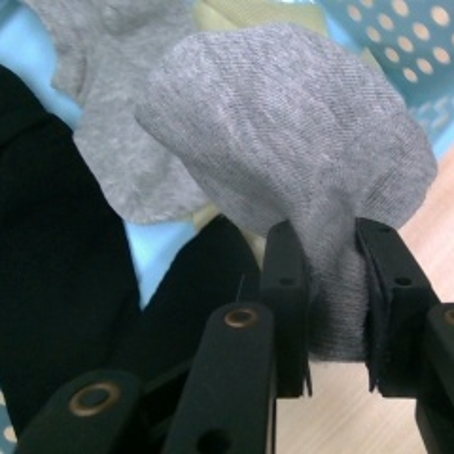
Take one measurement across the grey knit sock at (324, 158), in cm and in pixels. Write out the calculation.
Physical size ~ 6.7 cm
Opposite edges: (239, 223), (401, 101)
Apparent size = sqrt((401 - 239)**2 + (223 - 101)**2) = 203 px
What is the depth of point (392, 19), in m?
0.20
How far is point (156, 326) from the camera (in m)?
0.22
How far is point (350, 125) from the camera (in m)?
0.11
